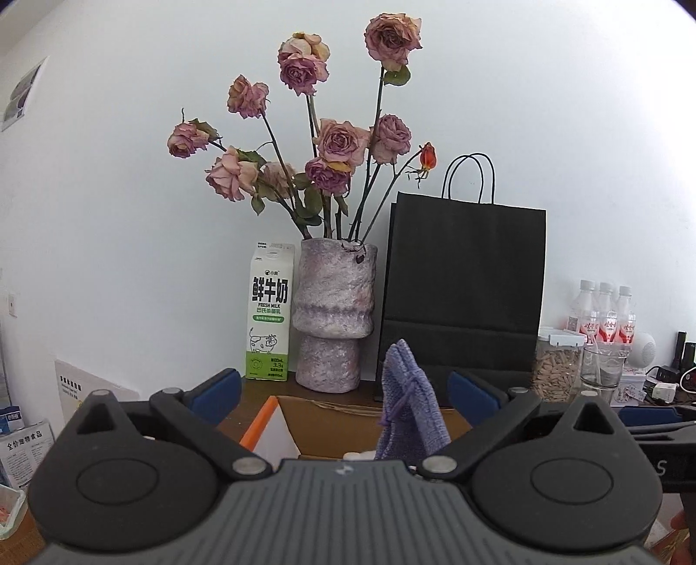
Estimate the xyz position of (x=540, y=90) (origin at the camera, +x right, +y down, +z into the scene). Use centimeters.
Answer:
(43.9, -45.3, 53.2)

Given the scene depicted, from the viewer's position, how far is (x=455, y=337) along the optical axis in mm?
473

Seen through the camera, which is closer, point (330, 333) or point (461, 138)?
point (330, 333)

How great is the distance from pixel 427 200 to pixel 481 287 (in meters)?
0.160

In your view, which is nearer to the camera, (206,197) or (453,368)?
(453,368)

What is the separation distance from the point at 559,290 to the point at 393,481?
652 mm

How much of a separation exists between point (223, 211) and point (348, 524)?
0.669 m

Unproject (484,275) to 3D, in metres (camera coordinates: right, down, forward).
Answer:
(0.213, -0.023, 0.468)

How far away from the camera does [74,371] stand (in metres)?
0.709

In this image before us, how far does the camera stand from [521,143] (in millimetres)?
547

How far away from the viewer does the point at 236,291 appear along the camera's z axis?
0.630 metres

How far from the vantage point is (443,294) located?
47.7 cm

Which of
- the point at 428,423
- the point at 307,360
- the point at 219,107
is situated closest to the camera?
the point at 428,423

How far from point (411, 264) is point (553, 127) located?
0.476 metres

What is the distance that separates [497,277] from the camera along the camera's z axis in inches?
18.24

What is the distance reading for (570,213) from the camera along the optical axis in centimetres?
54.0

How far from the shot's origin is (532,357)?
1.481 feet

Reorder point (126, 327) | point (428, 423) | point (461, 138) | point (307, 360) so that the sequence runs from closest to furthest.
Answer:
point (428, 423) → point (307, 360) → point (461, 138) → point (126, 327)

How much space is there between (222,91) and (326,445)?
75.2 cm

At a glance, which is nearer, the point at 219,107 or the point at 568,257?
the point at 568,257

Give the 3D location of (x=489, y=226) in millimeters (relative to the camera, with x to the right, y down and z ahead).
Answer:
(226, -102, 470)

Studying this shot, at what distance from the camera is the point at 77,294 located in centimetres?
69.7

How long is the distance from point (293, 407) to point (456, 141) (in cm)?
55.5
